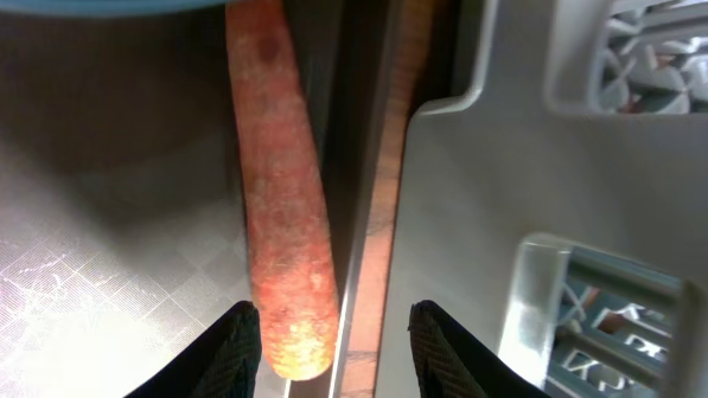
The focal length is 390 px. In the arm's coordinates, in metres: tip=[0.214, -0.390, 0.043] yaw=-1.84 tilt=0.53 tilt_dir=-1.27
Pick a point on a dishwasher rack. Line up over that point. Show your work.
Dishwasher rack: pixel (506, 149)
Where the gripper would land: (295, 285)
Offset right in the picture ≈ 0.060 m
Offset up in the picture ≈ 0.041 m
Picture right, in the arm's axes = (cos(yaw), sin(yaw)) = (cos(-1.84), sin(-1.84)) = (-0.266, -0.964)
Picture up, in the arm's axes = (-sin(yaw), cos(yaw)) = (0.964, -0.266)
Move = offset right · picture right + offset up · picture up = 0.060 · (-0.266, -0.964) + 0.041 · (0.964, -0.266) = (0.024, -0.069) m
New position = tip + move = (0.214, -0.390) + (0.024, -0.069) = (0.238, -0.459) m
Distance to move = √(0.024² + (-0.069)²) = 0.073 m
Lined up before moving (within 0.02 m)? 0.073 ≥ 0.02, so no
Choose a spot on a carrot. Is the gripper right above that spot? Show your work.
Carrot: pixel (284, 197)
Where the gripper would land: (295, 285)
Offset right in the picture ≈ -0.001 m
Offset up in the picture ≈ 0.027 m
Picture right, in the arm's axes = (cos(yaw), sin(yaw)) = (cos(-1.84), sin(-1.84)) = (-0.266, -0.964)
Picture up, in the arm's axes = (-sin(yaw), cos(yaw)) = (0.964, -0.266)
Move = offset right · picture right + offset up · picture up = -0.001 · (-0.266, -0.964) + 0.027 · (0.964, -0.266) = (0.026, -0.006) m
New position = tip + move = (0.214, -0.390) + (0.026, -0.006) = (0.240, -0.396) m
Distance to move = √(0.026² + (-0.006)²) = 0.027 m
Lined up (within 0.02 m)? 0.027 ≥ 0.02, so no
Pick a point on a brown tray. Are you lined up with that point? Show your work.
Brown tray: pixel (68, 244)
Where the gripper would land: (295, 285)
Offset right in the picture ≈ -0.060 m
Offset up in the picture ≈ 0.013 m
Picture right, in the arm's axes = (cos(yaw), sin(yaw)) = (cos(-1.84), sin(-1.84)) = (-0.266, -0.964)
Picture up, in the arm's axes = (-sin(yaw), cos(yaw)) = (0.964, -0.266)
Move = offset right · picture right + offset up · picture up = -0.060 · (-0.266, -0.964) + 0.013 · (0.964, -0.266) = (0.028, 0.054) m
New position = tip + move = (0.214, -0.390) + (0.028, 0.054) = (0.242, -0.336) m
Distance to move = √(0.028² + 0.054²) = 0.061 m
Lined up (within 0.02 m)? 0.061 ≥ 0.02, so no
